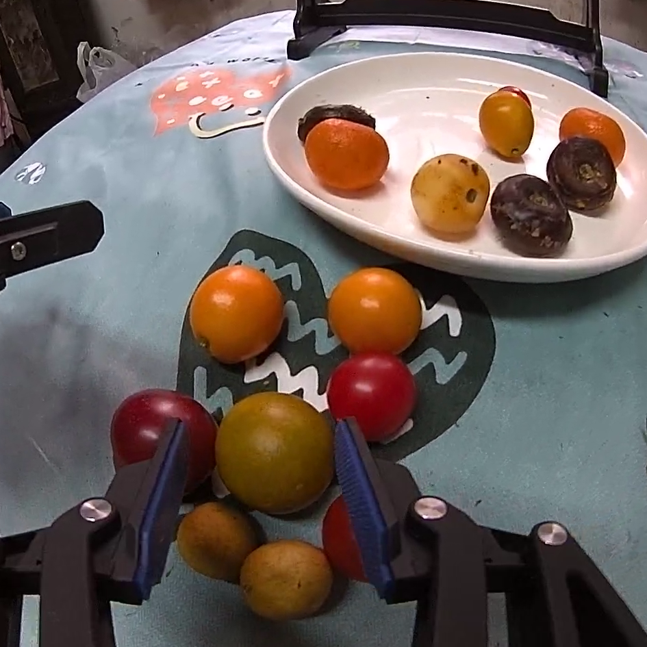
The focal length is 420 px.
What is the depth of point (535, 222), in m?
0.15
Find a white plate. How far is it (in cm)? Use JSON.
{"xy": [424, 100], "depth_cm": 27.7}
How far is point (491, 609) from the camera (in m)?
0.09
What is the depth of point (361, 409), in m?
0.13
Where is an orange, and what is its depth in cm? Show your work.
Pixel: (234, 304)
Endpoints: (203, 345), (270, 279)
Span in the image = √((270 − 203)² + (345 − 279)²) = 94 px
Actual span ≈ 3.7 cm
Distance from the camera = focal length × actual span ÷ span in the image = 420 × 3.7 ÷ 94 = 16.5 cm
